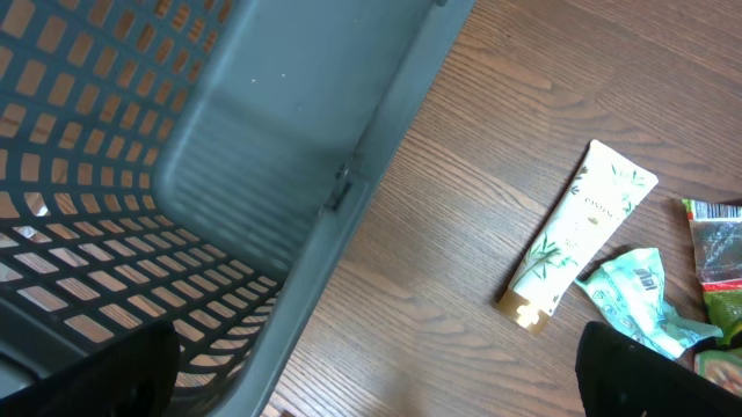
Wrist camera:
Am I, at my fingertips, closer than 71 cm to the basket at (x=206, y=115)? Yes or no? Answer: Yes.
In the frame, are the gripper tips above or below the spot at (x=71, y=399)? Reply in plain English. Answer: In the frame, the gripper tips are above the spot at (x=71, y=399).
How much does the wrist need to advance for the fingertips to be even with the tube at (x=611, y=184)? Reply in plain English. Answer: In the gripper's forward direction, the gap from the tips to the tube measures 29.2 cm.
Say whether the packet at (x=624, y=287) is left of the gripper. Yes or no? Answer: No.
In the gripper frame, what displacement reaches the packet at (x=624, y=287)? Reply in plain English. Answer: The fingertips will meet the packet at (x=624, y=287) after a gripper-frame move of 25.3 cm to the right, 16.4 cm down and 23.3 cm forward.
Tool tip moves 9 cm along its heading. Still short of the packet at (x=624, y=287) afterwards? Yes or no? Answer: Yes.
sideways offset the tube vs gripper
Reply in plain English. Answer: The lateral offset of the tube from the gripper fingertips is 24.9 cm to the right.
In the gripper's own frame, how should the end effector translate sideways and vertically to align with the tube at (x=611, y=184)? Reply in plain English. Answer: The sideways and vertical offset from the gripper's axis to the tube at (x=611, y=184) is 24.9 cm to the right and 7.6 cm down.
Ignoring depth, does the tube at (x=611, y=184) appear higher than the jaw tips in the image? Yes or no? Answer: Yes.
